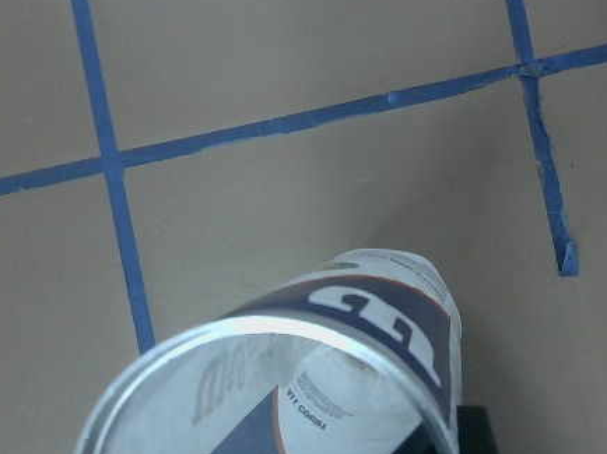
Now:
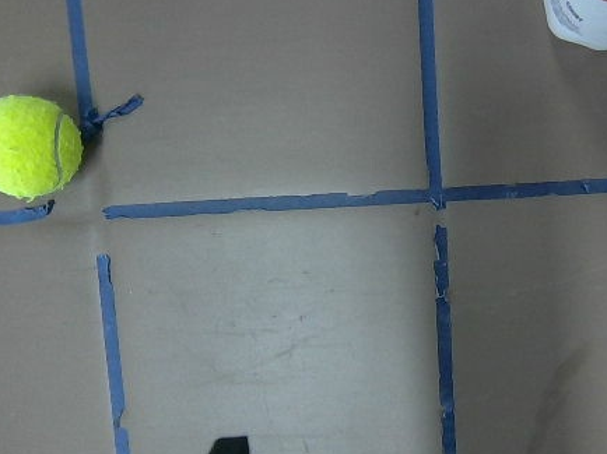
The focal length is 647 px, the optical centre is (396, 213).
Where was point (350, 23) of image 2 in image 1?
[66, 378]
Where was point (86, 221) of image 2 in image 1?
out of view
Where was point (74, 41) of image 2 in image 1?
out of view
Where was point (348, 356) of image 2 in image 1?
out of view
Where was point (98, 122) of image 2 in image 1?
out of view
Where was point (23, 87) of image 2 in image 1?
out of view
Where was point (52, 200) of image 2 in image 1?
out of view
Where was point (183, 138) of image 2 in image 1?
out of view
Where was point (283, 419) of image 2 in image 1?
out of view
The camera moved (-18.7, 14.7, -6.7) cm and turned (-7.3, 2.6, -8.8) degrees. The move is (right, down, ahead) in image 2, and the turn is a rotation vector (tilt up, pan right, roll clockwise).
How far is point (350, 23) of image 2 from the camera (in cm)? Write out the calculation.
Match in image 1: (66, 378)
Lens distortion: small
Without the rotation = (66, 378) rotated by (7.3, -2.6, 8.8) degrees = (20, 241)
Shift in x = 20 - 350 = -330 px
Pixels from centre = 20 - 396 = -376 px
Depth = (focal length · move right - pixels from centre · move ahead) / shift = (647 · (-18.7) - (-376) · (-6.7)) / (-330) = (-12098.9 - 2519.2) / (-330) = -14618.1 / (-330) = 44.3 cm
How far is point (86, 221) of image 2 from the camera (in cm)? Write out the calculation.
Match in image 1: out of view, so can't triangulate
Depth ≈ 45.9 cm
